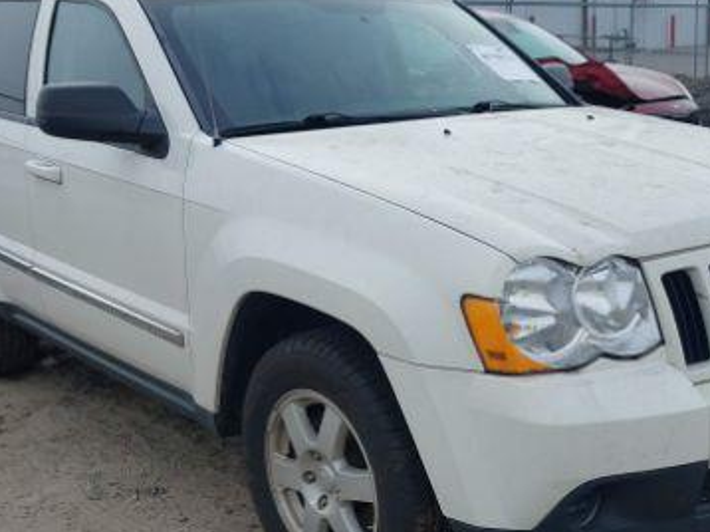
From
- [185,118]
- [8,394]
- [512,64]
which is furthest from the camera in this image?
[8,394]

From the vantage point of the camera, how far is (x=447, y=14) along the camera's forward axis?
179 inches

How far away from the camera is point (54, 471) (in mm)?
4370

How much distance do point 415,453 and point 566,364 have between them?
0.48 metres

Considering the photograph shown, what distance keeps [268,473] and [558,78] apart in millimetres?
2485

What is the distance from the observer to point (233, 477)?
4.22 meters

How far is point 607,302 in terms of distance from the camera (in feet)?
8.45

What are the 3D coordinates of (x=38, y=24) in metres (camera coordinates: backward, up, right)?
(-4.51, 0.94, -1.23)

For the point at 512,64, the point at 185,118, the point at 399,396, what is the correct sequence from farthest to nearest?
the point at 512,64 > the point at 185,118 > the point at 399,396

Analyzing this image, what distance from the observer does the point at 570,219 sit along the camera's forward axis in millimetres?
2690

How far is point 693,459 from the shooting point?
2.56 m

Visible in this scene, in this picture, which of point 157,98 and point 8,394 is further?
point 8,394

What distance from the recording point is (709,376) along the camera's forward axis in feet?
8.66

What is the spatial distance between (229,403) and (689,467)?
1.49 meters

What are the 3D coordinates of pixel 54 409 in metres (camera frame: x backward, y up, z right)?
(-5.05, -0.65, -1.35)

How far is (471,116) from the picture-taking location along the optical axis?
12.7 feet

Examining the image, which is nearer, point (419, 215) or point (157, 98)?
point (419, 215)

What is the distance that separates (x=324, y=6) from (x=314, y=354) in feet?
5.47

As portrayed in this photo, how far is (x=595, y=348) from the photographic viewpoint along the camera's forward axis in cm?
254

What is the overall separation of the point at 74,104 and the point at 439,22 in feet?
5.32

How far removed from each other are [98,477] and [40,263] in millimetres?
868

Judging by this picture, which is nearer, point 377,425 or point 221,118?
point 377,425

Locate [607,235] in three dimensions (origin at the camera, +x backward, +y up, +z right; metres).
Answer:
(-2.63, 0.07, 0.61)
